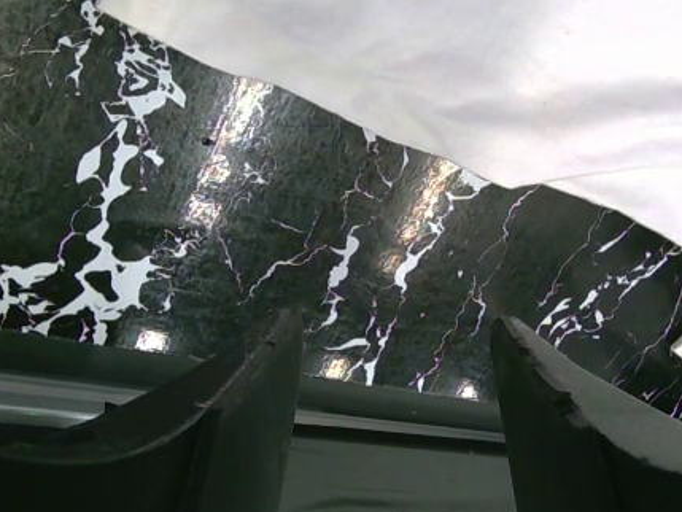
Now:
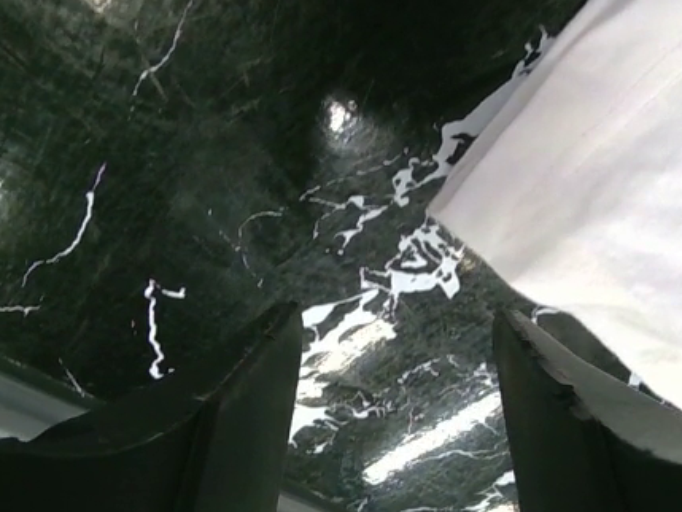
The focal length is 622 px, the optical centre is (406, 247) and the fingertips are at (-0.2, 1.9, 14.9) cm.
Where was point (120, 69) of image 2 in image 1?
out of view
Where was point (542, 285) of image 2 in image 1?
[228, 55]
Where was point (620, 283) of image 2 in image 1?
[281, 32]
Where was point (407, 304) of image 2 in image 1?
[156, 125]
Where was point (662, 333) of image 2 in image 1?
[342, 69]
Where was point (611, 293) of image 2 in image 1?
[280, 44]
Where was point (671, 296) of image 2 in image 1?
[323, 30]
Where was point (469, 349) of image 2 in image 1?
[226, 151]
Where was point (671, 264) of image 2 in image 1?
[309, 5]
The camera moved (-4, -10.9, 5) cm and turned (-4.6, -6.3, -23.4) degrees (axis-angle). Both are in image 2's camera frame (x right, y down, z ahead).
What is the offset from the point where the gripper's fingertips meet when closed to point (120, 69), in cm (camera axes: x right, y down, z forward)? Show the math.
Match in image 1: out of view, so can't triangulate
Estimated depth ≈ 13.4 cm
Right of the camera = (x − centre x) × depth / focal length = (120 − 406) × 13.4 / 622 = -6.2 cm
Down from the camera = (y − centre y) × depth / focal length = (69 − 247) × 13.4 / 622 = -3.8 cm
Offset = (right, down, depth) − fingertips = (-6.2, -3.8, 13.4) − (-0.2, 1.9, 14.9) = (-6.0, -5.7, -1.5) cm
If I closed now, would that point be between the fingertips? no
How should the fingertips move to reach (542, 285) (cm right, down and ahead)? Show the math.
Match in image 1: (228, 55)
Lens distortion: small
Corrected for the turn = (228, 55) rotated by (4.6, 6.3, 23.4) degrees = (395, -39)
Disparity in y = -39 − 285 = -324 px
Pixels from centre = -39 − 247 = -286 px
Depth = (focal length × move down − pixels from centre × move ahead) / disparity = (622 × (-10.9) − (-286) × 5) / (-324) = (-6779.8 − (-1430)) / (-324) = -5349.8 / (-324) = 16.5 cm
Right of the camera = (x − centre x) × depth / focal length = (542 − 406) × 16.5 / 622 = 3.6 cm
Down from the camera = (y − centre y) × depth / focal length = (285 − 247) × 16.5 / 622 = 1.0 cm
Offset = (right, down, depth) − fingertips = (3.6, 1.0, 16.5) − (-0.2, 1.9, 14.9) = (3.8, -0.9, 1.6) cm
If I closed now, would that point be between the fingertips? no
